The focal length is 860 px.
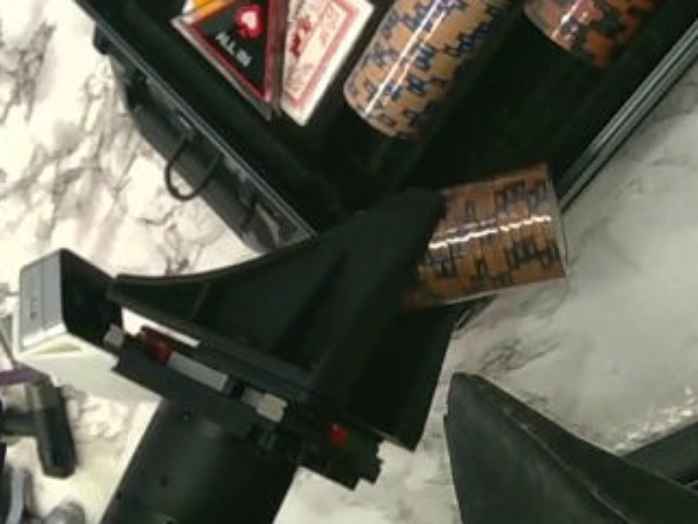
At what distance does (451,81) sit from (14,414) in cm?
43.7

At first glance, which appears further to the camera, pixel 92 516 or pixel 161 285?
pixel 92 516

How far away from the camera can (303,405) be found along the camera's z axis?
0.258 metres

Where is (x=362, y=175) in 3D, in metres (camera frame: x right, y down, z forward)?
(0.005, -0.040, 0.401)

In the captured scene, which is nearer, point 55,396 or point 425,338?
point 425,338

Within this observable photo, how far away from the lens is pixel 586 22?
0.983ft

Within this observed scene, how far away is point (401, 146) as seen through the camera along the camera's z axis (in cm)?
38.6

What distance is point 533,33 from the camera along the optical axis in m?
0.341

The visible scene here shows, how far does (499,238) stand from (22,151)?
0.396 metres

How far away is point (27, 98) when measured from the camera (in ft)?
1.799

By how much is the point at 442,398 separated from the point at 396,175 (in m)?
0.118

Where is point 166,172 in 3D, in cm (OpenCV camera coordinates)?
(-9.9, -4.8, 45.5)

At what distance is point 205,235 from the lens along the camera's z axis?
0.489 m

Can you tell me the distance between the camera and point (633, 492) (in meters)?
0.094

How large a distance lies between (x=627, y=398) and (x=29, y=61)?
0.409 metres

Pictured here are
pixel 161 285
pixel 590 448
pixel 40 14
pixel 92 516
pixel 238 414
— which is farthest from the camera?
pixel 92 516

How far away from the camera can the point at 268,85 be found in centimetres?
39.4

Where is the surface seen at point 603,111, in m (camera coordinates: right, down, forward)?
(0.089, -0.053, 0.314)

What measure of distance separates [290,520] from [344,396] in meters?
0.268

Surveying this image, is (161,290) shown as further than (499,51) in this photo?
No

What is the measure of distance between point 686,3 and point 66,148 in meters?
0.383

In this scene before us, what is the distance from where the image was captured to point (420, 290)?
30.5 cm

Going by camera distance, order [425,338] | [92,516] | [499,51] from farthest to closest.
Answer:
[92,516], [499,51], [425,338]
